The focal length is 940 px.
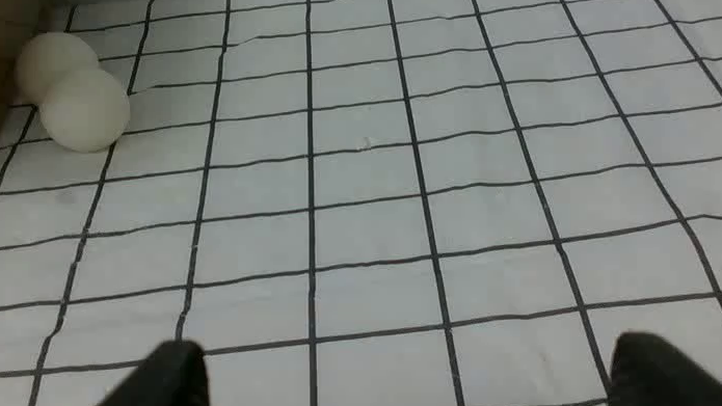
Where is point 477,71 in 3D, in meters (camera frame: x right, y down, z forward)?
(0.058, -0.066, 0.466)

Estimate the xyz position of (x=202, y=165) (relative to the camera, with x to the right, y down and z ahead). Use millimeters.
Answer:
(-73, -17, 431)

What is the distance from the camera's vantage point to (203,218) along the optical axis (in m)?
0.400

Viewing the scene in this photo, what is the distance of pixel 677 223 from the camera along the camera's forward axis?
0.356 metres

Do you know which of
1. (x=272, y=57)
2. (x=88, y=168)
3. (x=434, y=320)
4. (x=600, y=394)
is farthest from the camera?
(x=272, y=57)

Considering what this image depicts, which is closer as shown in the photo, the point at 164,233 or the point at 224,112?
the point at 164,233

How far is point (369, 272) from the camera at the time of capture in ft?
1.173

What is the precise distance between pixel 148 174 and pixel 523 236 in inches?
6.90

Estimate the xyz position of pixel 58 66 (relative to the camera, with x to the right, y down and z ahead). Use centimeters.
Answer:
(-14.9, -6.7, 46.6)

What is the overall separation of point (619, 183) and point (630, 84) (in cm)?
7.7

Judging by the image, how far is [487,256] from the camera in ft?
1.168

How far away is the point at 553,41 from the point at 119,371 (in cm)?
27.3

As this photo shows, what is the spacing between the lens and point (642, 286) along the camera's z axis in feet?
1.092

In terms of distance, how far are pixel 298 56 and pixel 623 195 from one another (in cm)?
20.3

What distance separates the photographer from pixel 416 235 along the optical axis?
0.372 m

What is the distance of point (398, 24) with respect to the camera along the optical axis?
51.6cm

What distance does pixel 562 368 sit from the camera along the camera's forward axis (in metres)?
0.308

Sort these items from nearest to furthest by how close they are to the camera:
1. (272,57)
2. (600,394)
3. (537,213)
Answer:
(600,394) < (537,213) < (272,57)

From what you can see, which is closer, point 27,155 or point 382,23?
point 27,155

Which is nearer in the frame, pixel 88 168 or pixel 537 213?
pixel 537 213

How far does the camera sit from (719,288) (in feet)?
1.073

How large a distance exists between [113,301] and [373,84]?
0.574ft

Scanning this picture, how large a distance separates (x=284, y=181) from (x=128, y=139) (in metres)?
0.094
